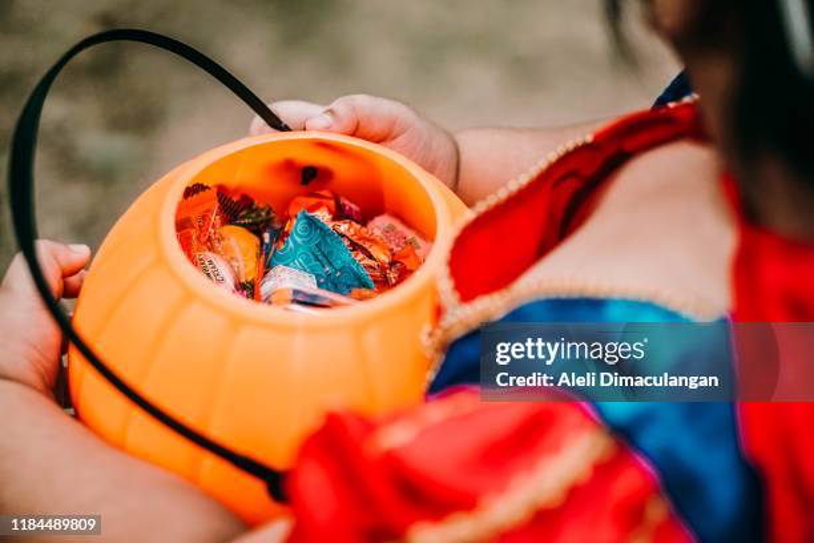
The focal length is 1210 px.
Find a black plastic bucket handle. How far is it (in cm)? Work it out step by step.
Location: (28, 224)
Opposite edges: (76, 44), (271, 495)
Size in the image = sqrt((271 - 76)^2 + (495 - 44)^2) = 491 px
True size ≈ 20.9 cm
Depth = focal length * true size / size in the image = 1210 * 20.9 / 491 = 51.5 cm
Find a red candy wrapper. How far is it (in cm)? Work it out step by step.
Location: (198, 222)
Opposite edges: (193, 262), (204, 185)
Size in the image = sqrt((204 - 193)^2 + (262 - 185)^2) = 78 px
True size ≈ 3.8 cm
Depth = focal length * true size / size in the image = 1210 * 3.8 / 78 = 58.9 cm
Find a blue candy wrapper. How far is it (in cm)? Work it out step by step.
Location: (321, 256)
Opposite edges: (290, 233), (371, 288)
Size in the image = sqrt((371 - 290)^2 + (288 - 233)^2) = 98 px
True size ≈ 4.8 cm
Depth = focal length * true size / size in the image = 1210 * 4.8 / 98 = 59.3 cm
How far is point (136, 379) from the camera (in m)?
0.53
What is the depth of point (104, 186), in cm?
85.7
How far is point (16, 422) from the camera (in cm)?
56.5
